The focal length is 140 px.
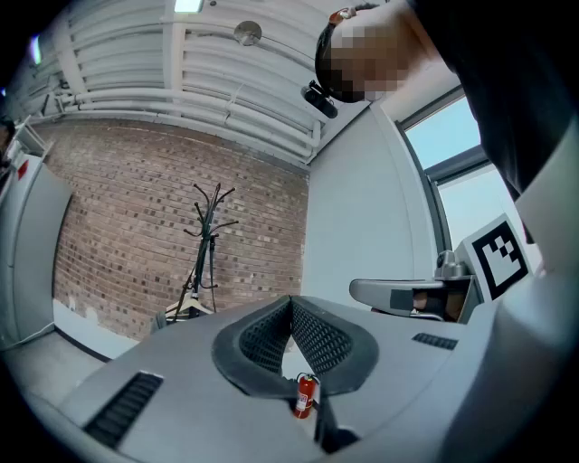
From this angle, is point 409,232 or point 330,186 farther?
point 330,186

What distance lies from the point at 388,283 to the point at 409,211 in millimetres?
850

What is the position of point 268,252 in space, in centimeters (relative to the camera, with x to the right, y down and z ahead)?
(-19.5, 21.3, 129.4)

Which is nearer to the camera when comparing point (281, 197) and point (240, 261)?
point (240, 261)

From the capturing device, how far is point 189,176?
1.074 metres

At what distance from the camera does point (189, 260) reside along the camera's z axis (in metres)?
0.960

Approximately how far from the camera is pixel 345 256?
1036mm

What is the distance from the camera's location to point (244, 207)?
1.275 m

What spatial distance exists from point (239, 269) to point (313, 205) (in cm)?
105.2

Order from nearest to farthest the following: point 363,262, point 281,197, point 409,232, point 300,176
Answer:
point 409,232, point 363,262, point 281,197, point 300,176

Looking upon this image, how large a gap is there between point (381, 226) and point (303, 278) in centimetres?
90.7

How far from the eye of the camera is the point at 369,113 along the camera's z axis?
1.034m

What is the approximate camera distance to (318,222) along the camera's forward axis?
55.42 inches

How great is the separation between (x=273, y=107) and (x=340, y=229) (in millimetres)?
1513

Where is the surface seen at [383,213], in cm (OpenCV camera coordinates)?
(65.9, -11.7, 83.8)

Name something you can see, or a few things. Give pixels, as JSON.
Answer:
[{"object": "grey bag", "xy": [159, 321]}, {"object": "red brick wall", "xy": [118, 227]}]

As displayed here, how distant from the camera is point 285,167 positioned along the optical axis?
1620 mm

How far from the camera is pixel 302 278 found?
139.9cm
